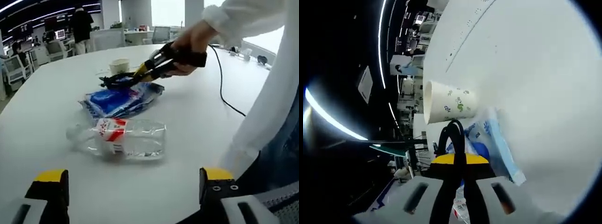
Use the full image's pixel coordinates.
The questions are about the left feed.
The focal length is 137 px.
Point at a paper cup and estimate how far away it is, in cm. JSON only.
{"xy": [120, 64], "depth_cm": 39.5}
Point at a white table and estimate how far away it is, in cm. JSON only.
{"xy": [39, 118], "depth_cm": 32.4}
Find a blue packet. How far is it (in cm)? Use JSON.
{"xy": [120, 100], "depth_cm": 32.5}
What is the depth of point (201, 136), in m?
0.25
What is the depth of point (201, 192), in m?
0.08
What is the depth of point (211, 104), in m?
0.34
